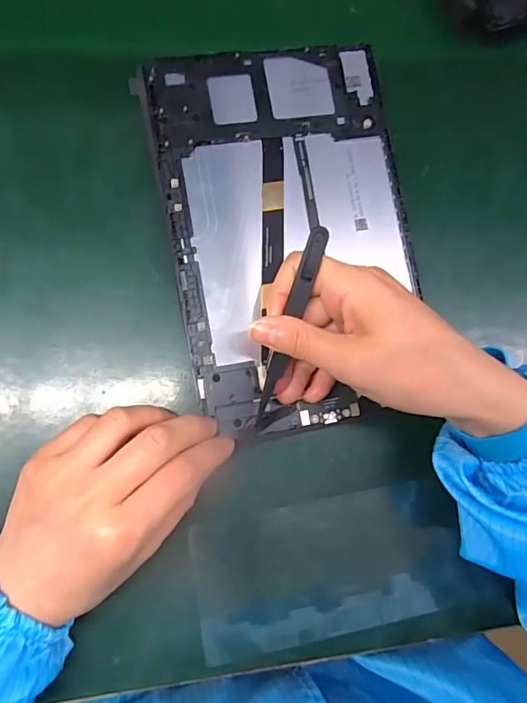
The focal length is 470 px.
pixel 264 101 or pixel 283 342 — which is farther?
pixel 264 101

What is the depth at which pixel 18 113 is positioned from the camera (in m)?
0.30

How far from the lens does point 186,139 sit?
29.4 cm

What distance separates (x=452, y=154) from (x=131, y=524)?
1.012ft

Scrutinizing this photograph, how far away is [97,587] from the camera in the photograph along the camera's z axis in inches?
9.02

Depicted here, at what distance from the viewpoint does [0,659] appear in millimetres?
220

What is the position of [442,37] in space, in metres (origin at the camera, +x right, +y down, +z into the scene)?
(0.127, -0.223, 0.334)

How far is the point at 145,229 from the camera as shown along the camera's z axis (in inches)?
11.83

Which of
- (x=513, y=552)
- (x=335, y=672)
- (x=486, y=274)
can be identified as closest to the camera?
(x=513, y=552)

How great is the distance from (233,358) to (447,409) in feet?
0.40

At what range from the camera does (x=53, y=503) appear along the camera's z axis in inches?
8.66

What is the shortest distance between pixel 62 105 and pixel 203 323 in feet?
0.57

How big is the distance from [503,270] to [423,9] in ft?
0.64

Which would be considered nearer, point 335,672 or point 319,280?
point 319,280

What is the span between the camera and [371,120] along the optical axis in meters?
0.31

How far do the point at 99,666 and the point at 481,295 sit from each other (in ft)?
1.09

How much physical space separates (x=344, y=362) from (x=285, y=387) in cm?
5.6

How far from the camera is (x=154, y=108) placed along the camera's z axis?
29.3 cm

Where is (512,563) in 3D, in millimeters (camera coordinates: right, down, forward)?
(126, 107, 238)

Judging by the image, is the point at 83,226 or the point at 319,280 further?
the point at 83,226

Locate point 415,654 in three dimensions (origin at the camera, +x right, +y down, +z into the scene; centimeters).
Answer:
(9.2, 18.4, 28.6)

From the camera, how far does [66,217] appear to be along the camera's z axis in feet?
0.99

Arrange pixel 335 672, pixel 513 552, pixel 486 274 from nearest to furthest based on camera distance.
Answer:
pixel 513 552
pixel 335 672
pixel 486 274
